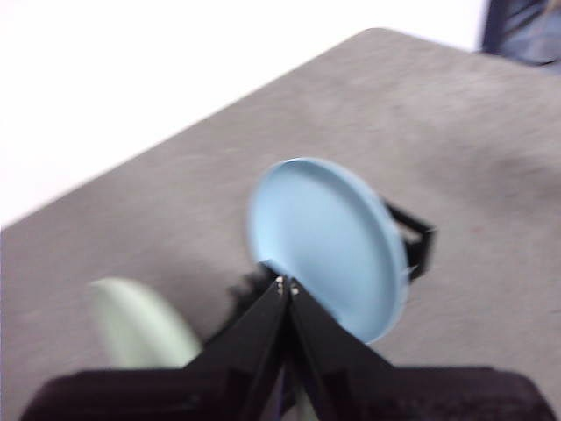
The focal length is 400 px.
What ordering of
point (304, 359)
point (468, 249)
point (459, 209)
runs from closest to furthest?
point (304, 359), point (468, 249), point (459, 209)

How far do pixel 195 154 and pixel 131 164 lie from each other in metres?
0.113

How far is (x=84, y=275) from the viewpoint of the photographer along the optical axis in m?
0.548

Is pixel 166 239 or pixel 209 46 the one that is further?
pixel 209 46

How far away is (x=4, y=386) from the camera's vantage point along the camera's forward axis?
1.480 feet

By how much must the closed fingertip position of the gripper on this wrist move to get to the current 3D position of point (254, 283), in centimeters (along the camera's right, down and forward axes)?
(-3.6, 4.9, 30.8)

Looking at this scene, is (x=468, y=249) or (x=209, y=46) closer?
(x=468, y=249)

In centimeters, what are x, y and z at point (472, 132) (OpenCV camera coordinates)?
(31.6, -13.3, 68.1)

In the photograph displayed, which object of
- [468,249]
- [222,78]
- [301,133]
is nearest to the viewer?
[468,249]

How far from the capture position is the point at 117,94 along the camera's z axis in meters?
0.661

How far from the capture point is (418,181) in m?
0.613

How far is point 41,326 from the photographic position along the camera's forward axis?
500 mm

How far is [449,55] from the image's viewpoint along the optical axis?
86.8 cm

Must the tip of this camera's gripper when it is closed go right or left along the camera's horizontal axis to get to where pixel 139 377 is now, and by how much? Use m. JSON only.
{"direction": "left", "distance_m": 0.022}

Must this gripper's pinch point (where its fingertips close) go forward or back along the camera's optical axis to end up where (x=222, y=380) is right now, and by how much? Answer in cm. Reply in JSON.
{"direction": "back", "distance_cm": 6.8}

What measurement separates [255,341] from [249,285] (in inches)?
14.19

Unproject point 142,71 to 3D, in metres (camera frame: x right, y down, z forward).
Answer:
(-0.243, -0.234, 0.671)

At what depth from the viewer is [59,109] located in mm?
613

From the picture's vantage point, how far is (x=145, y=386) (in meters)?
0.054

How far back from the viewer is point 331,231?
42.3 centimetres

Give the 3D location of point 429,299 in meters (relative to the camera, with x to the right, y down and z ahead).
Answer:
(0.169, 0.105, 0.473)

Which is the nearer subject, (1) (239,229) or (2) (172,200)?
(1) (239,229)

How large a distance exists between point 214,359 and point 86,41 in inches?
25.55

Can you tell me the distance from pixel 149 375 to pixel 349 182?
1.126ft

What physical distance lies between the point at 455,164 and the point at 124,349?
531 millimetres

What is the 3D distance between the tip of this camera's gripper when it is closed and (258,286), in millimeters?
311

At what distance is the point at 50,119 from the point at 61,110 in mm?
21
